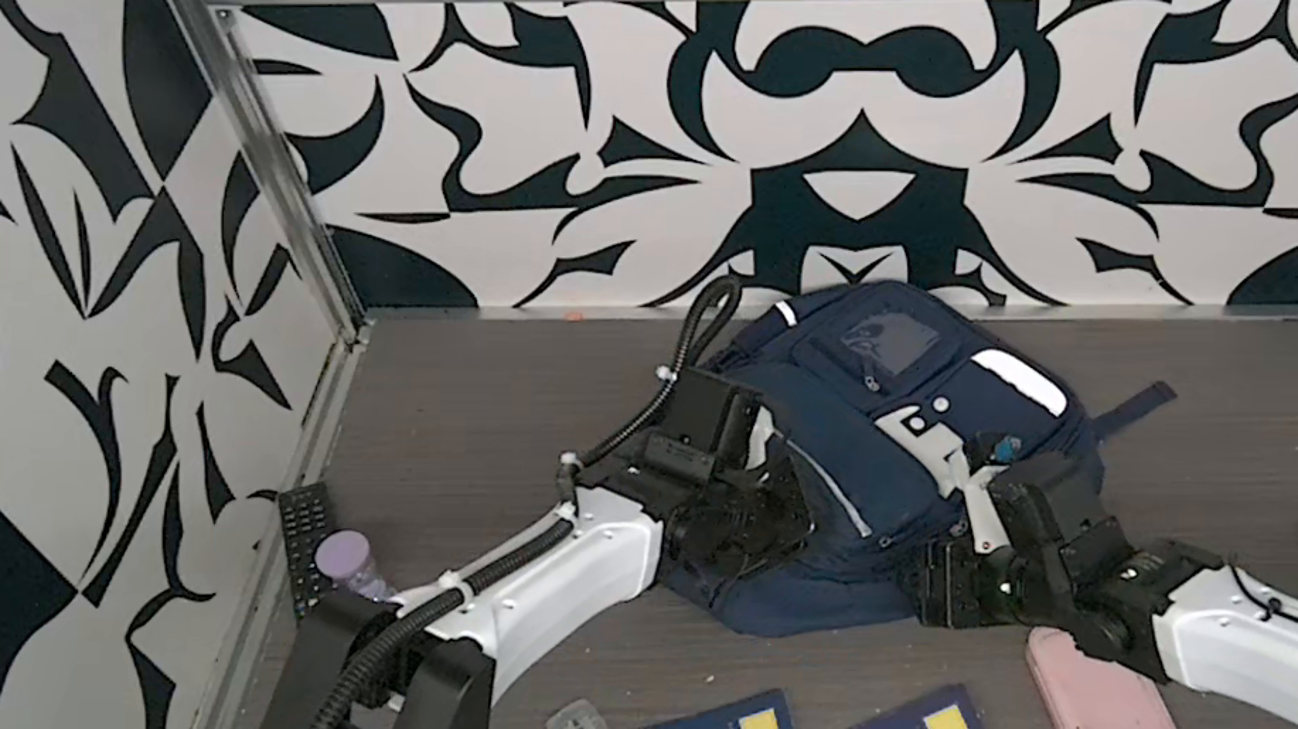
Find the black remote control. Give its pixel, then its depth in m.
(306, 510), 1.040 m
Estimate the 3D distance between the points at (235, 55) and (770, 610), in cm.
71.7
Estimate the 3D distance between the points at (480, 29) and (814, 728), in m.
0.716
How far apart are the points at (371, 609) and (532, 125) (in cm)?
71.4
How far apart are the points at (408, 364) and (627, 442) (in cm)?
61.7
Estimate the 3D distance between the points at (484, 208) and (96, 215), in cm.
38.8
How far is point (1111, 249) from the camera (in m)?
1.235
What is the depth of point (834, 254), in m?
1.236
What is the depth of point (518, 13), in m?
1.001
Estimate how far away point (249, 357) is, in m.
1.085
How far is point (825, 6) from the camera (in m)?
0.992
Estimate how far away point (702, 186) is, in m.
1.160
